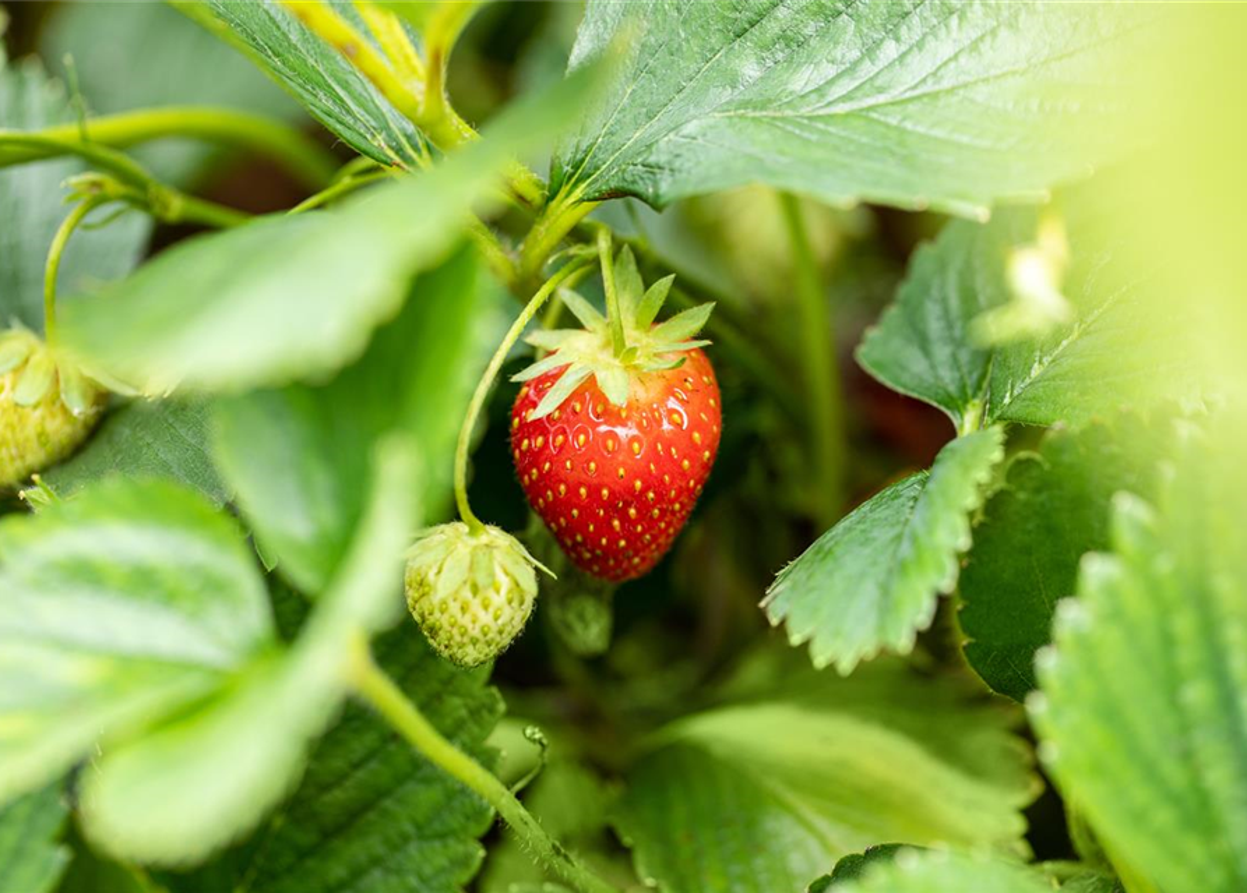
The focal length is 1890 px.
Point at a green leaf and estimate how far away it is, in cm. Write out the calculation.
Position in the image: (300, 275)
Edges: (99, 363), (589, 87)
Size in pixels = sqrt((589 - 99)^2 + (363 - 87)^2) = 562 px
Real size ≈ 5.6 cm
Distance from the camera = focal length * real size / size in pixels = 1890 * 5.6 / 562 = 18.8 cm
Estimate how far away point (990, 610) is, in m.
0.253
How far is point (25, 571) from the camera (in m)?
0.202
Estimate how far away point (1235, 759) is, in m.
0.201
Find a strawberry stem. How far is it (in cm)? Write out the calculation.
Position in the image: (489, 378)
Edges: (455, 504), (573, 261)
Size in pixels = sqrt((573 - 455)^2 + (504 - 261)^2) = 270 px
Real size ≈ 3.5 cm
Distance from the camera = focal length * real size / size in pixels = 1890 * 3.5 / 270 = 24.5 cm
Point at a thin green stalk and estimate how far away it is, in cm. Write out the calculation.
Position in the image: (818, 369)
Edges: (793, 196), (835, 519)
Size in pixels = sqrt((835 - 793)^2 + (519 - 196)^2) = 326 px
Real size ≈ 5.9 cm
Distance from the camera = focal length * real size / size in pixels = 1890 * 5.9 / 326 = 34.2 cm
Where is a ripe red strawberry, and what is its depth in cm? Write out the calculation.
Position in the image: (617, 431)
Edges: (601, 576), (629, 256)
Size in pixels = sqrt((629 - 601)^2 + (576 - 256)^2) = 321 px
Real size ≈ 4.4 cm
Distance from the camera = focal length * real size / size in pixels = 1890 * 4.4 / 321 = 25.9 cm
